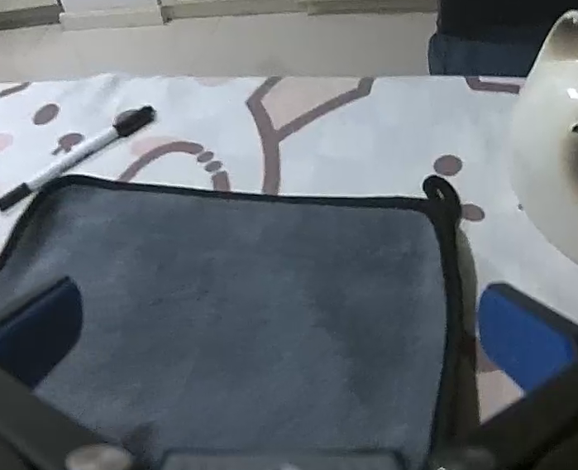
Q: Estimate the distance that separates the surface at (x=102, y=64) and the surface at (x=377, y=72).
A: About 96.0 cm.
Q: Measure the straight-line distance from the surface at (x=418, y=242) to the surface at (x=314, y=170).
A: About 10.1 cm.
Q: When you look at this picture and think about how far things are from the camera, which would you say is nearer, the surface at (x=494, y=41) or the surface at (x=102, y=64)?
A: The surface at (x=494, y=41).
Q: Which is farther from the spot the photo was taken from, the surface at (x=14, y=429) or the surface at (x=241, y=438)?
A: The surface at (x=241, y=438).
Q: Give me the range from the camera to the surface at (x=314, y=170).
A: About 41.7 cm.
